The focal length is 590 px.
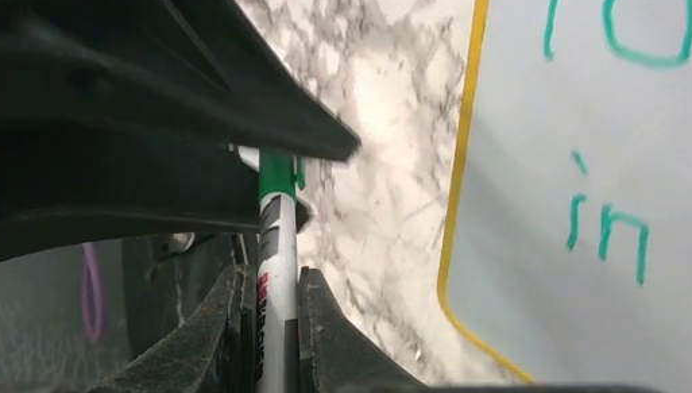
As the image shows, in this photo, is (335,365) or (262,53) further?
(262,53)

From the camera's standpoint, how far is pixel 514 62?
25.3cm

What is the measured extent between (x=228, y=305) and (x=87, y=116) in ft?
0.189

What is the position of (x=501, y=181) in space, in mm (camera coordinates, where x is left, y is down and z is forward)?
(-74, -7, 287)

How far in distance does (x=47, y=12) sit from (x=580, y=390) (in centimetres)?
13.3

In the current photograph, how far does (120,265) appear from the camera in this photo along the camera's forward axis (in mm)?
551

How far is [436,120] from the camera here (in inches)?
18.02

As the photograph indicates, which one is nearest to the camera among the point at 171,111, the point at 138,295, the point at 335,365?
the point at 335,365

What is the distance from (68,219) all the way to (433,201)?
313 mm

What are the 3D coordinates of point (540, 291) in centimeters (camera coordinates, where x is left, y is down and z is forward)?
(-9.6, 4.7, 29.8)

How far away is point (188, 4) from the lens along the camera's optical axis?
17.0cm

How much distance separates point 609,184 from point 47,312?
53.9 centimetres

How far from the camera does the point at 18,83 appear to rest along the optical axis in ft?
0.371

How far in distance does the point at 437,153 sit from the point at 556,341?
0.599 ft

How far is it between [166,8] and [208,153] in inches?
1.90

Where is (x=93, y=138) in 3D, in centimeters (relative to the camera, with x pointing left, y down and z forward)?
(7.4, -1.7, 16.5)

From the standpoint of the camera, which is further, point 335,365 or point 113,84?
point 113,84

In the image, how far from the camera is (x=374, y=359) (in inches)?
3.39

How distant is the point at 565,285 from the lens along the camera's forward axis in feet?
0.929

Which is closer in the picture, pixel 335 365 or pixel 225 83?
pixel 335 365

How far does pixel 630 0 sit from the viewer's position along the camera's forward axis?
0.686ft

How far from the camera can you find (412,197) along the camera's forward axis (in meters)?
0.441

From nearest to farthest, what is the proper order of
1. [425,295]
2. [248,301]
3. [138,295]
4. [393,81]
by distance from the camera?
[248,301] → [425,295] → [393,81] → [138,295]
